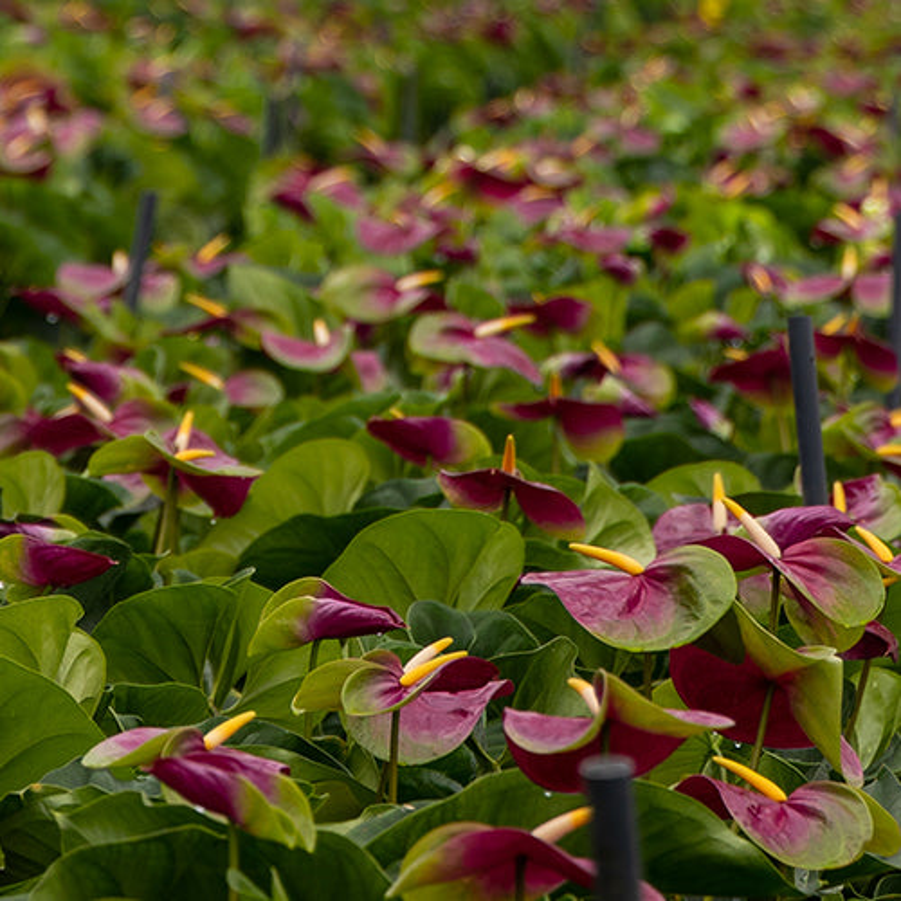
[request] Can you tell how far the anthurium flower located at (217, 777) is from the camera? I need it in metres.
[reply] 1.20 m
[request] Looking at this photo, what's the depth of the magenta petal located at (427, 723)? I need it in metres.
[reply] 1.35 m
[request] how far away is the green stem located at (310, 669) from the camera in this shot
I need it in metres.
[reply] 1.45 m
[request] How far from the camera would you say the green leaf located at (431, 561) is? I need it in metres.
[reply] 1.61 m
[request] What's the spatial distance between the green leaf located at (431, 561) and the magenta petal located at (427, 723)? I need it in metres.
[reply] 0.27 m
